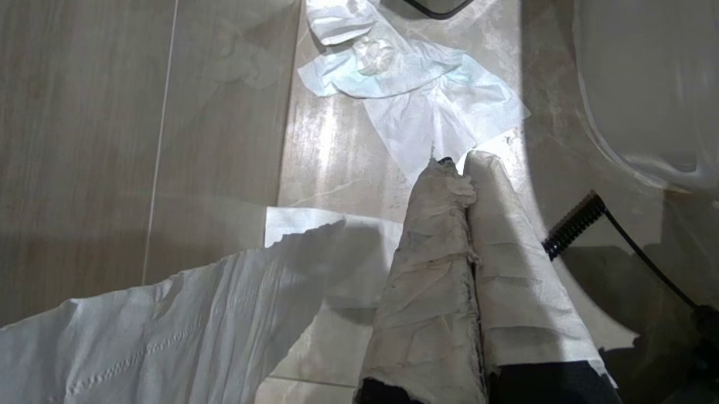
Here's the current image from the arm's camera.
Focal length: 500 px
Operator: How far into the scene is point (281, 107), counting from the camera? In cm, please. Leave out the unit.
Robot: 59.6
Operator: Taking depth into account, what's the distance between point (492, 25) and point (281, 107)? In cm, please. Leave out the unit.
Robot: 27.1
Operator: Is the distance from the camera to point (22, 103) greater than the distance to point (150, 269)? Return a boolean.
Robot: false
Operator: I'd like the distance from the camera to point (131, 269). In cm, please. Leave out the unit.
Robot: 33.6
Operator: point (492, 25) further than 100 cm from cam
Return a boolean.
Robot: false
